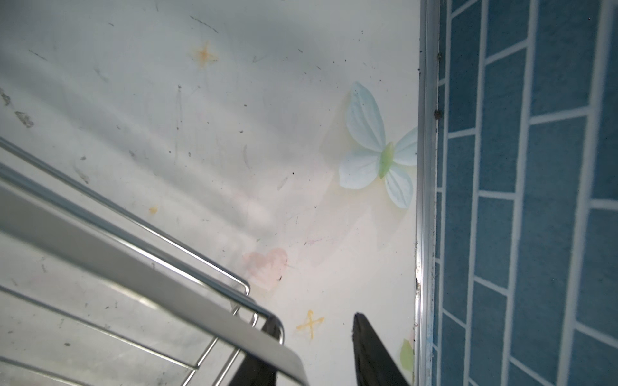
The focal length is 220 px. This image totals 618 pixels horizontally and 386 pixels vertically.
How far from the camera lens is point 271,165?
0.168m

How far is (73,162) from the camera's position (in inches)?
5.05

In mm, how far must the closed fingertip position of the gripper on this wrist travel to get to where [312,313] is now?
109

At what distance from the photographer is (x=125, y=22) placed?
129mm

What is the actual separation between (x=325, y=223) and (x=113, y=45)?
176 millimetres

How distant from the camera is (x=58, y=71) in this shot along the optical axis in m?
0.122

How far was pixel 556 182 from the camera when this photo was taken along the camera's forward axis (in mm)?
178

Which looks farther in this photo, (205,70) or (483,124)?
(483,124)

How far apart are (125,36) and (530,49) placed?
30.7cm

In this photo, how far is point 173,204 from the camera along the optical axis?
0.486 feet

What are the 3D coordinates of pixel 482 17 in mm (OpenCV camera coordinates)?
(171, -177, 222)

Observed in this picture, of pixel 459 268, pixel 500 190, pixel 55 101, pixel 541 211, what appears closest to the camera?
pixel 55 101

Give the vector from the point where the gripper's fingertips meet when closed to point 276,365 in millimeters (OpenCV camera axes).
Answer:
(-12, 4, -17)

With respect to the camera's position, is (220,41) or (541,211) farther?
(541,211)

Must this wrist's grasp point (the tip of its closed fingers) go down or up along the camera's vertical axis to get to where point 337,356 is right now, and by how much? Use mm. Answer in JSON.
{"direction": "down", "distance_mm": 88}

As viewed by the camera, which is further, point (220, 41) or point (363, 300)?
point (363, 300)

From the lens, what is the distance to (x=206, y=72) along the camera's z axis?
14.6 cm

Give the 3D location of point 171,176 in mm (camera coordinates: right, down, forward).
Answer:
(-96, -16, 146)

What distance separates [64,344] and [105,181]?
0.327 feet

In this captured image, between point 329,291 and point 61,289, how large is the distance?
183mm

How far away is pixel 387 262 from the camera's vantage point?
21.8cm

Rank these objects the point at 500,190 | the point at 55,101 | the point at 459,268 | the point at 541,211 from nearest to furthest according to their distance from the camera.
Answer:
the point at 55,101 → the point at 541,211 → the point at 500,190 → the point at 459,268

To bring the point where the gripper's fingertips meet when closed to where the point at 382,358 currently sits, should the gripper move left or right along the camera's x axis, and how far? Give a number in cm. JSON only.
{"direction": "right", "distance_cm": 2.1}

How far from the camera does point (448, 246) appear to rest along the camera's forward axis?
28.2 cm

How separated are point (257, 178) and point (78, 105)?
0.108 metres

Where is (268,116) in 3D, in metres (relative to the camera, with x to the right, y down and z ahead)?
(-0.034, -0.060, 0.163)

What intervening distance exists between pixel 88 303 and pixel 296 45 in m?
0.217
